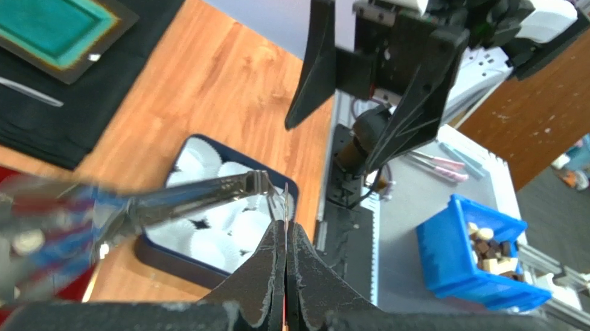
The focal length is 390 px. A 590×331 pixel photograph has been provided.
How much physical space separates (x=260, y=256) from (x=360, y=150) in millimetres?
618

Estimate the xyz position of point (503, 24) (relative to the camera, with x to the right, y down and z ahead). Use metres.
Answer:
(0.214, -0.145, 0.411)

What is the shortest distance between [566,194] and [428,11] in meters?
3.737

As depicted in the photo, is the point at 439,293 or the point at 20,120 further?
the point at 439,293

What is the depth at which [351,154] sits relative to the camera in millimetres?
722

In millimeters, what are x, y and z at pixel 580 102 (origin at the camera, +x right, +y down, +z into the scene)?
(1678, -368, 2334)

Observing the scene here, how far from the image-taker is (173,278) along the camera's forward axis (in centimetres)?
48.3

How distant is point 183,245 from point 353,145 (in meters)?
0.357

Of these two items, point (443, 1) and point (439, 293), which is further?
point (439, 293)

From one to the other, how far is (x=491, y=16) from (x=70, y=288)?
52.5 centimetres

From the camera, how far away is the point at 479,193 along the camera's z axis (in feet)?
3.175

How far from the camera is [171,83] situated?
0.656m

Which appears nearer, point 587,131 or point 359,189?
point 359,189

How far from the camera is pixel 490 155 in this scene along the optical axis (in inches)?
44.05

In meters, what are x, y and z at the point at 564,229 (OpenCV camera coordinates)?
(2.066, 0.491, 2.992)

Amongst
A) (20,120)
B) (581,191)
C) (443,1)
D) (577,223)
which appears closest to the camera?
(443,1)

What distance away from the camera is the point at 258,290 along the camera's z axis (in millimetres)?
82

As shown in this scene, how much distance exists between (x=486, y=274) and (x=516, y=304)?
0.185 meters

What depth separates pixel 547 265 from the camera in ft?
2.993

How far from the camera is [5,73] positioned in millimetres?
504

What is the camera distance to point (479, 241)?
766 millimetres

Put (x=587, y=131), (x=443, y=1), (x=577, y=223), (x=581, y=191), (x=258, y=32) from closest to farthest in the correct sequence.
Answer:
(x=443, y=1) < (x=258, y=32) < (x=587, y=131) < (x=577, y=223) < (x=581, y=191)

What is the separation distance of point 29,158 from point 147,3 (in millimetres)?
377
